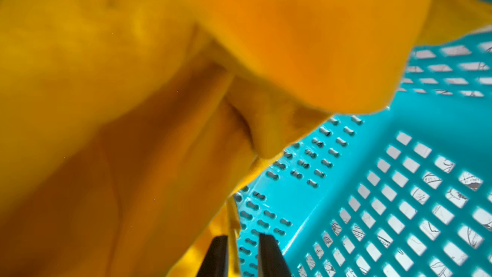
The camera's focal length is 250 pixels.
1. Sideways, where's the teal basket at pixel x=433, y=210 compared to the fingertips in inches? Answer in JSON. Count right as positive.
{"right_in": 4}
